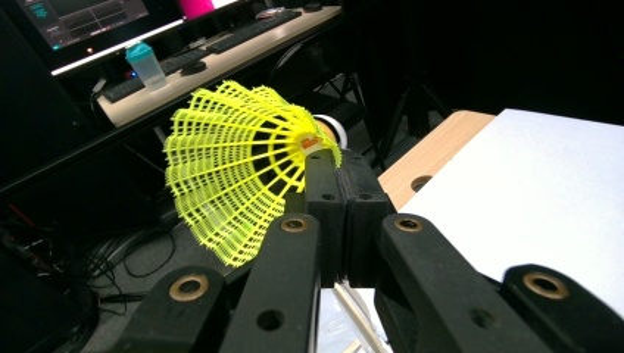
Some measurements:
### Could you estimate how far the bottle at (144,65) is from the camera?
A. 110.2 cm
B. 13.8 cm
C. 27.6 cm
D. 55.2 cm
A. 110.2 cm

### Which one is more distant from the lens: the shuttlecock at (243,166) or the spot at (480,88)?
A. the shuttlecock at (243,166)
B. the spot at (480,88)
B. the spot at (480,88)

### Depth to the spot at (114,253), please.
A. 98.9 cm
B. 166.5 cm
B. 166.5 cm

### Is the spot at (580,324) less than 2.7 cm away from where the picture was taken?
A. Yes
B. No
B. No

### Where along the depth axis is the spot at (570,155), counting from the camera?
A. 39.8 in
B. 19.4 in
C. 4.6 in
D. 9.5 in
B. 19.4 in

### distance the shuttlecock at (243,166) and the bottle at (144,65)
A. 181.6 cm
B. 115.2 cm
B. 115.2 cm

